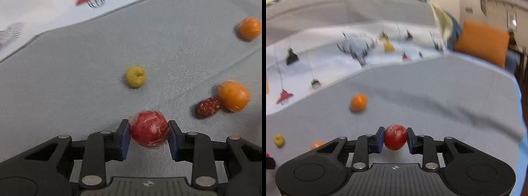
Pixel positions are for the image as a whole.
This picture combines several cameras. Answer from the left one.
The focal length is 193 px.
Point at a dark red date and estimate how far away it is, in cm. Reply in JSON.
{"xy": [208, 107], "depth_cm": 21.7}
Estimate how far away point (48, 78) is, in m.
0.257
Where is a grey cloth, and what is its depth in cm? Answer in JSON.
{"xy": [181, 50], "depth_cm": 28.0}
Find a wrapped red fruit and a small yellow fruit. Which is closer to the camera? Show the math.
Wrapped red fruit: pixel (149, 129), depth ≈ 13.4 cm
Small yellow fruit: pixel (134, 76), depth ≈ 23.8 cm
Depths: 13.4 < 23.8
Closer to the camera: wrapped red fruit
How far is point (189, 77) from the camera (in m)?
0.253
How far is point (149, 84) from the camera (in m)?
0.250
